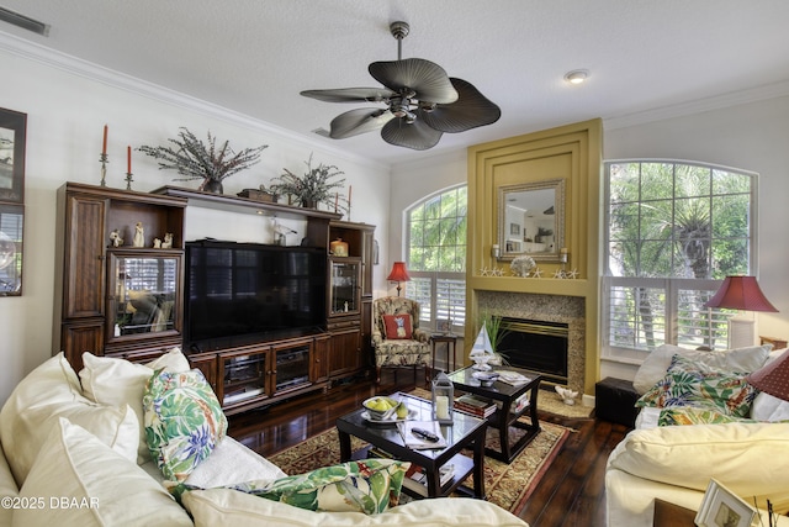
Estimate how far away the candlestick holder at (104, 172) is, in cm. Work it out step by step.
Edge pixels: (104, 153), (104, 186)
Actual size ≈ 25.3 cm
Apparent size = 186 - 153 = 33 px
Focal length ≈ 360 px
Depth = focal length · actual size / apparent size = 360 · 25.3 / 33 = 276.0 cm
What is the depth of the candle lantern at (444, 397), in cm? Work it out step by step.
Edge pixels: (442, 371), (442, 424)
Actual size ≈ 33.1 cm
Apparent size = 424 - 371 = 53 px
Depth = focal length · actual size / apparent size = 360 · 33.1 / 53 = 224.8 cm
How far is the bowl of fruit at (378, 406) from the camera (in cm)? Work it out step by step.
Edge pixels: (361, 404), (399, 404)
Actual size ≈ 22.7 cm
Apparent size = 399 - 361 = 38 px
Depth = focal length · actual size / apparent size = 360 · 22.7 / 38 = 215.1 cm
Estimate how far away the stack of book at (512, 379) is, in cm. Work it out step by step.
Edge pixels: (496, 371), (526, 383)
Actual size ≈ 25.9 cm
Apparent size = √((526 - 496)² + (383 - 371)²) = 32 px
Depth = focal length · actual size / apparent size = 360 · 25.9 / 32 = 291.4 cm
